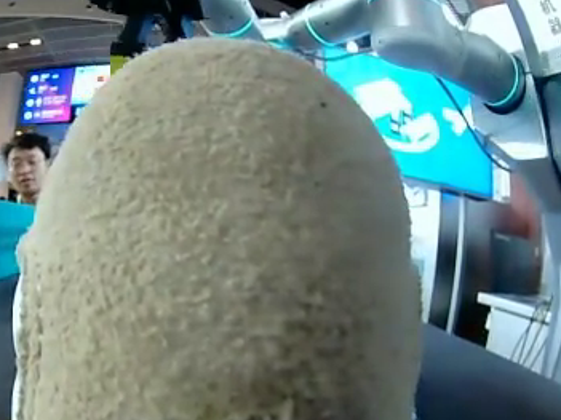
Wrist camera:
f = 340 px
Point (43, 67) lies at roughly 4.0 metres from the camera.
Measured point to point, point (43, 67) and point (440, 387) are 5.7 metres apart.
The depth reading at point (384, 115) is 1.6 metres.
